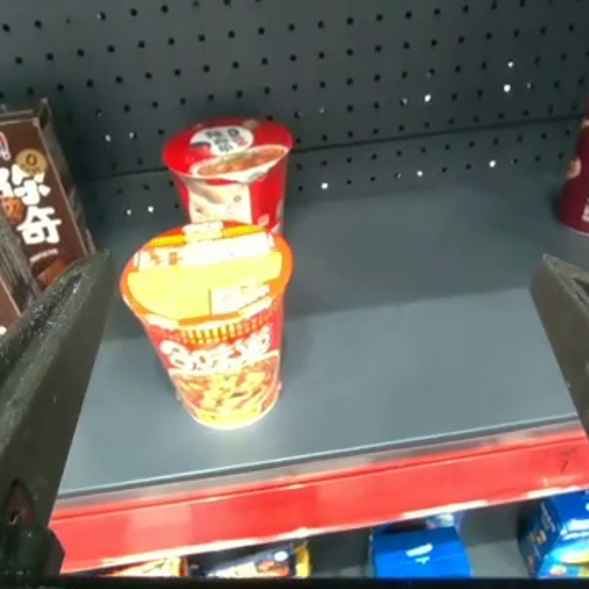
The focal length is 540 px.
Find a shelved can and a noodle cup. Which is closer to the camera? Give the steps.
Shelved can: at (206, 275), depth ≈ 28.6 cm
Noodle cup: at (224, 156), depth ≈ 39.3 cm
Comparison: 28.6 < 39.3
Closer: shelved can
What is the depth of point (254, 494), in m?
0.313
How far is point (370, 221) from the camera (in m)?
0.498
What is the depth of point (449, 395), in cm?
34.6
